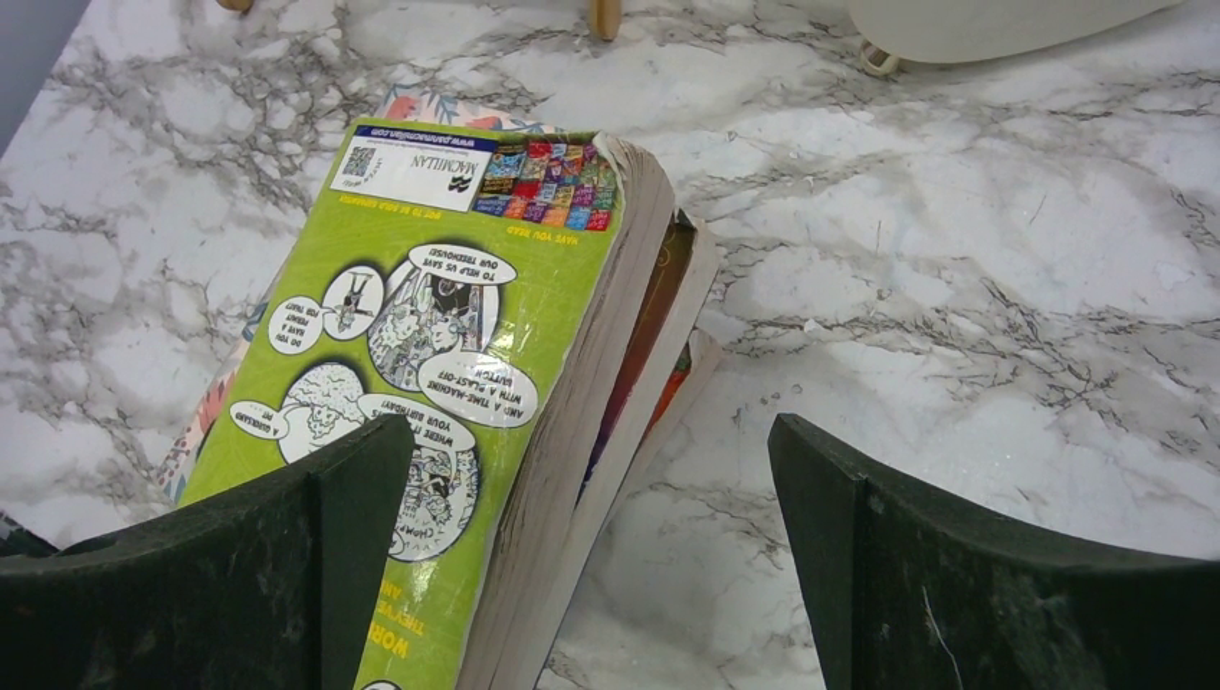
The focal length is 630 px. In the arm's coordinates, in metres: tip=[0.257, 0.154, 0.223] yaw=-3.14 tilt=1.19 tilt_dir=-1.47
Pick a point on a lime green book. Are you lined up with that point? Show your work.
Lime green book: pixel (455, 302)
Going straight down, the gripper lands at: (695, 490)
Offset right in the picture: about -0.050 m
Offset up in the picture: about 0.045 m
Picture right, in the arm's axes = (cos(yaw), sin(yaw)) = (cos(-3.14), sin(-3.14)) = (-1.000, -0.002)
Picture up, in the arm's axes = (-sin(yaw), cos(yaw)) = (0.002, -1.000)
Move = offset right * picture right + offset up * picture up = -0.050 * (-1.000, -0.002) + 0.045 * (0.002, -1.000) = (0.050, -0.045) m
Goal = tip + move = (0.257, 0.154) + (0.050, -0.045) = (0.307, 0.109) m
Distance to move = sqrt(0.050^2 + (-0.045)^2) = 0.067 m
Lined up (within 0.02 m)? 0.067 >= 0.02, so no
